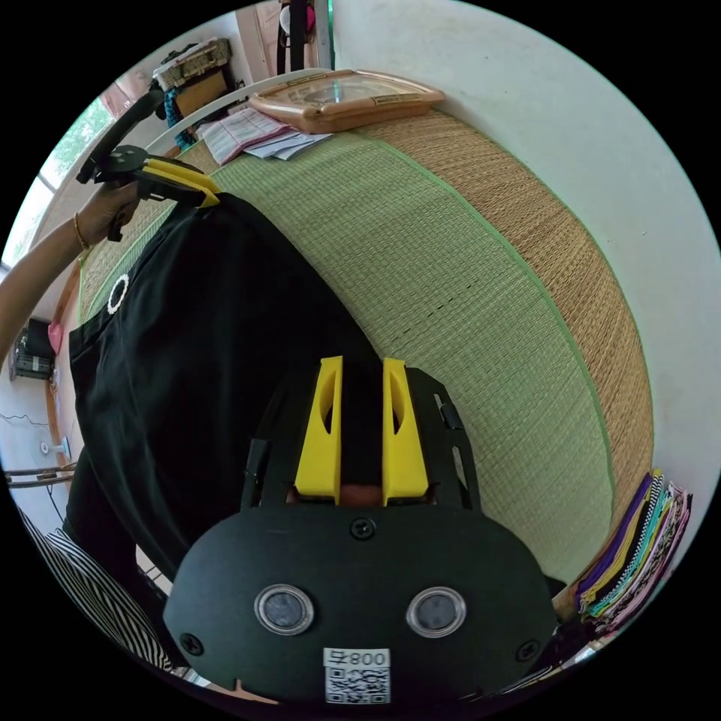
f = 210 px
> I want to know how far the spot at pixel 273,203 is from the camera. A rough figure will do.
24cm
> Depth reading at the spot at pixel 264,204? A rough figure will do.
25cm
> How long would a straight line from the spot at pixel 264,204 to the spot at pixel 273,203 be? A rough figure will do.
2cm
